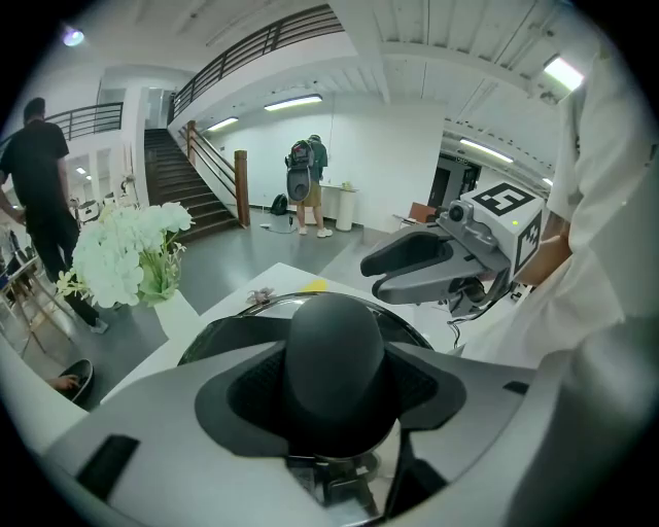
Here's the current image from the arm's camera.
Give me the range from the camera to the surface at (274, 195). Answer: 339.4 cm.
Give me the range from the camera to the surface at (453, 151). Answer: 288.4 cm.
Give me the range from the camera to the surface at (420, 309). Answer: 161.8 cm.
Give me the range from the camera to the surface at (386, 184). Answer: 250.7 cm.
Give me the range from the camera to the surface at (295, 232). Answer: 248.2 cm.
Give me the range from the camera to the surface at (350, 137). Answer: 233.6 cm.
